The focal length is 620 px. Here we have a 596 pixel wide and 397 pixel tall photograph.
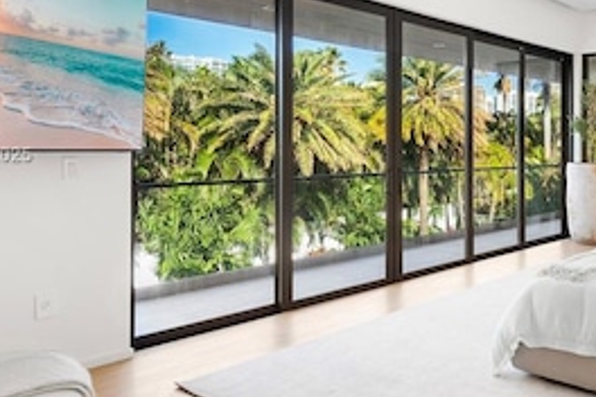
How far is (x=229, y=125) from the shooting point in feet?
14.3

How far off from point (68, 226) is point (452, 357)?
2.14 m

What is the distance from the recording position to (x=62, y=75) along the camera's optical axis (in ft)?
11.1

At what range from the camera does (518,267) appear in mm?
5605

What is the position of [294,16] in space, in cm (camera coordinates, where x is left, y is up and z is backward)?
(-1, 132, -459)

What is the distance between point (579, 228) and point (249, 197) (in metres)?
4.05

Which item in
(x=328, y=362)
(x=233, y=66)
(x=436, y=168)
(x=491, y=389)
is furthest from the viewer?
(x=436, y=168)

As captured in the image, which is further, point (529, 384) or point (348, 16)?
point (348, 16)

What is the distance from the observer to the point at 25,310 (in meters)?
3.57

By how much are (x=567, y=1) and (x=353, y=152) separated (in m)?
3.58

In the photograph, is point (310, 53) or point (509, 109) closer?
point (310, 53)

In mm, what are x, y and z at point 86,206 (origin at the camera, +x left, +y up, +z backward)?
(1053, -27, -3740)

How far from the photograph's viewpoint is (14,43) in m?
3.21

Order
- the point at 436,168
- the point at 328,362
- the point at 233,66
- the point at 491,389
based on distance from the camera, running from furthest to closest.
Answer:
1. the point at 436,168
2. the point at 233,66
3. the point at 328,362
4. the point at 491,389

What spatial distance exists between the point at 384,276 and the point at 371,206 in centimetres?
62

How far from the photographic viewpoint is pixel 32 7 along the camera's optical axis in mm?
3248

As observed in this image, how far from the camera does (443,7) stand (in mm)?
5427

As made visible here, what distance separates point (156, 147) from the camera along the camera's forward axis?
13.4ft

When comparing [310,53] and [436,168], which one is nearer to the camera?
[310,53]

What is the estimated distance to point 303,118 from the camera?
4673 mm

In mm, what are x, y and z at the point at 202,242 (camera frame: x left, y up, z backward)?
(560, -275, -4375)

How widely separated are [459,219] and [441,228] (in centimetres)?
27

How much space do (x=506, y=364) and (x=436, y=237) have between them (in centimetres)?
277
